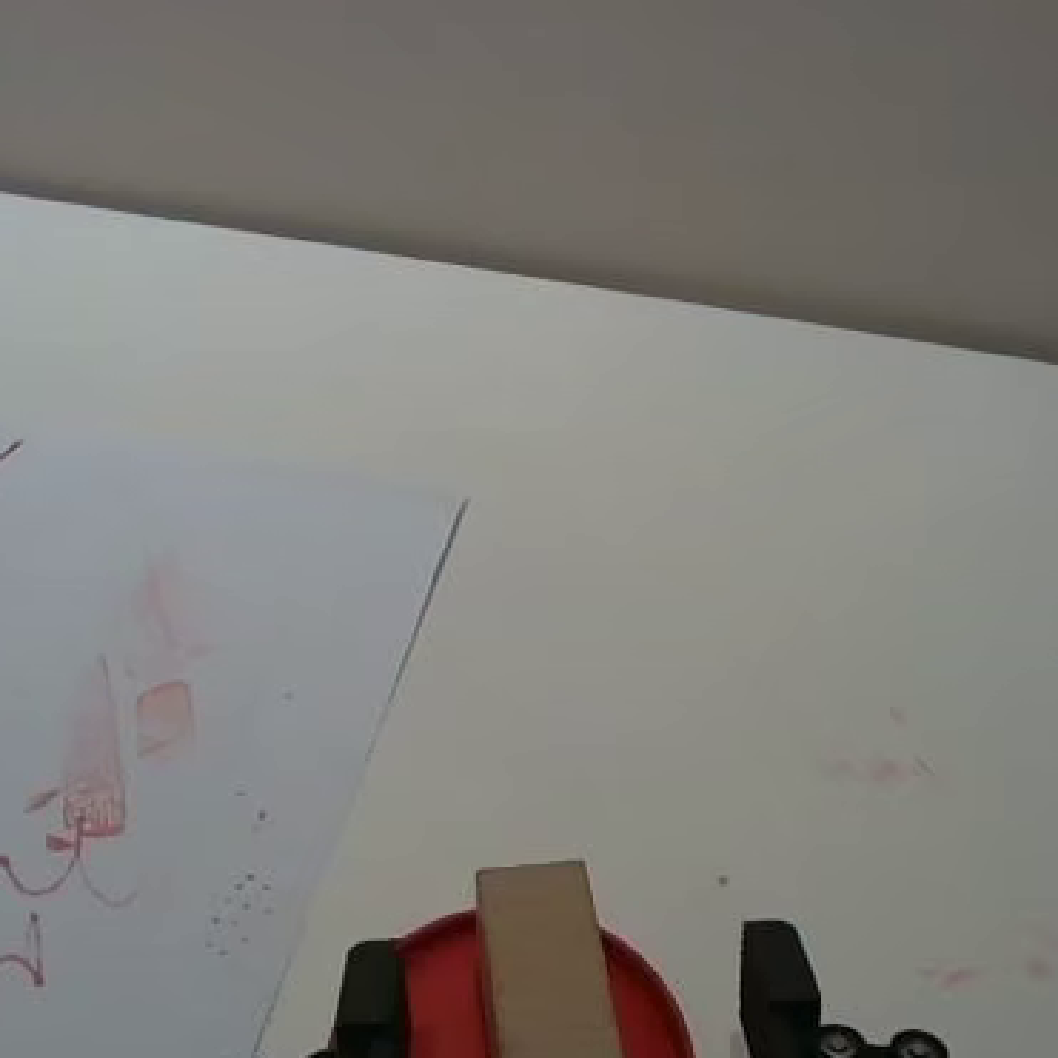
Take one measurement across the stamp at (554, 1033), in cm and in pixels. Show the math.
Real size ≈ 1.7 cm
Edge pixels: (495, 1041), (617, 1025)
Apparent size = √((617 - 495)² + (1041 - 1025)²) = 123 px
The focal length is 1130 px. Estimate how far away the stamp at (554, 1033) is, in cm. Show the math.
Distance = focal length × real size / apparent size = 1130 × 1.7 / 123 = 15.6 cm
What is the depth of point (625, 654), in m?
0.27
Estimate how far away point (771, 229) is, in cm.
35.8
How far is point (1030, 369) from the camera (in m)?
0.35
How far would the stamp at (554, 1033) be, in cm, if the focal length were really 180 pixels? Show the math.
Distance = focal length × real size / apparent size = 180 × 1.7 / 123 = 2.5 cm
